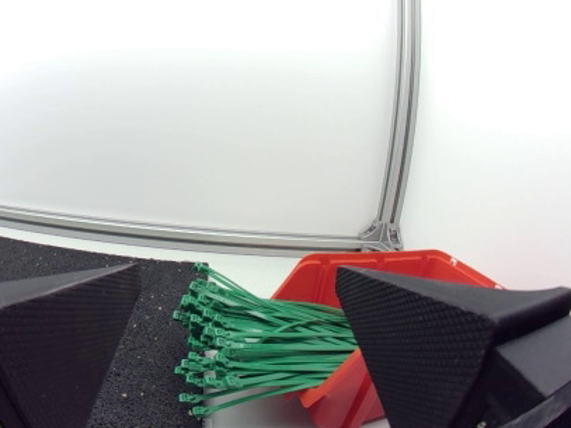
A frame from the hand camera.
By my estimate, the spot at (9, 156) is 0.49 m from the camera.
From the viewpoint, the spot at (157, 230) is farther than the spot at (171, 282) by approximately 0.14 m.
In camera coordinates, the spot at (330, 371) has a depth of 0.23 m.
